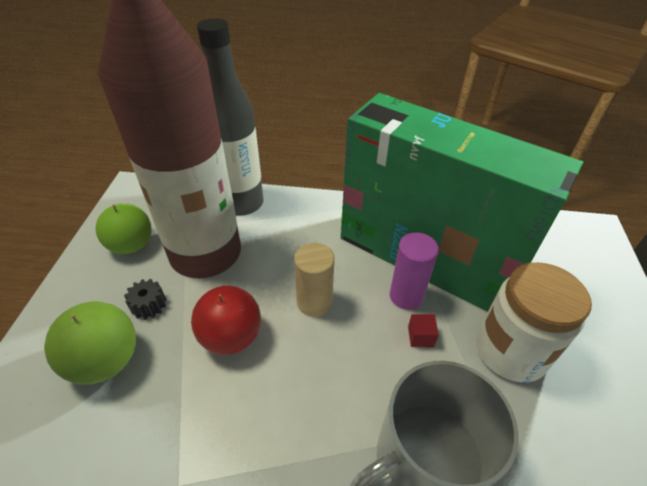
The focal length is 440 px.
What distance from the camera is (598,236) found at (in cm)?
56.3

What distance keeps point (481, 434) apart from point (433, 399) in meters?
0.047

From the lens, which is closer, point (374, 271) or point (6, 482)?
point (6, 482)

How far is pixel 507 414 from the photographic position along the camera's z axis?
323mm

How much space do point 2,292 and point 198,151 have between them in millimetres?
1162

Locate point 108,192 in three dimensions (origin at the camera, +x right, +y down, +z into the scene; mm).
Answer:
(-298, -70, 609)

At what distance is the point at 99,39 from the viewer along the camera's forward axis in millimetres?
2349

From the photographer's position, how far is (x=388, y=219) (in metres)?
0.482

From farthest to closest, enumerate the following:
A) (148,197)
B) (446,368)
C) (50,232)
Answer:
(50,232)
(148,197)
(446,368)

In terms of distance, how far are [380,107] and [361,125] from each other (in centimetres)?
3.7

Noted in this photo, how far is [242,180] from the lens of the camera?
0.539 meters

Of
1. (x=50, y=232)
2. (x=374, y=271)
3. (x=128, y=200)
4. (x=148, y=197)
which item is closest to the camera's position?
(x=148, y=197)

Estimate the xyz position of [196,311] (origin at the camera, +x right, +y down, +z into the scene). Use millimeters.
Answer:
(-121, 65, 416)

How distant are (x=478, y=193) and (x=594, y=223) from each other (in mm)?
287

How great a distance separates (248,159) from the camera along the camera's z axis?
52.5 cm

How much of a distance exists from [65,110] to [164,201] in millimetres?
1802

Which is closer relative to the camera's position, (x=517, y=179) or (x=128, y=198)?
(x=517, y=179)

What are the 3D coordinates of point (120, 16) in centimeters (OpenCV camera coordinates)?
(-14.8, -16.6, 32.1)

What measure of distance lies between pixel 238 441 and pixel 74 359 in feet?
0.519

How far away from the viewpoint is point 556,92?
2.023m

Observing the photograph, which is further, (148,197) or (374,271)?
(374,271)

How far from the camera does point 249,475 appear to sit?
1.211 feet

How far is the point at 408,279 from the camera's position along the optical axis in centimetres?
44.5
